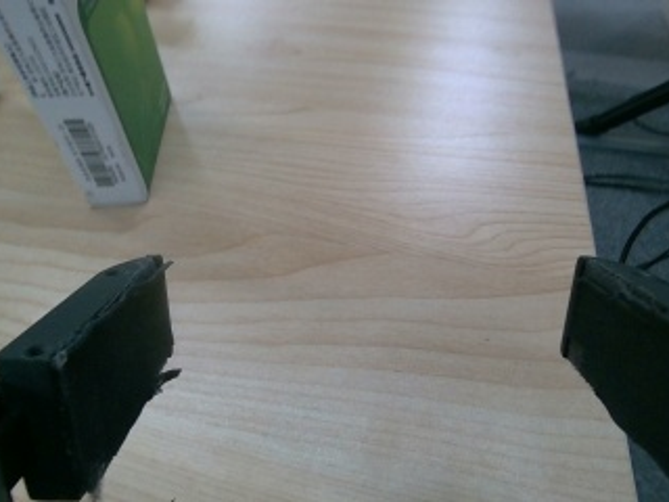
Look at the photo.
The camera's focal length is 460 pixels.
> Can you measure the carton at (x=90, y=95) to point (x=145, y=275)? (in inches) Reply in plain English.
The 3D distance between the carton at (x=90, y=95) and point (x=145, y=275) comes to 4.9 inches.
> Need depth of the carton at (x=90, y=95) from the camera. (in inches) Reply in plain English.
The z-distance from the camera to the carton at (x=90, y=95) is 6.8 inches.
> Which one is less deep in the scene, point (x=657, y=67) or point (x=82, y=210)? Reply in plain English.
Comparing point (x=657, y=67) and point (x=82, y=210), the smaller distance from the camera belongs to point (x=82, y=210).
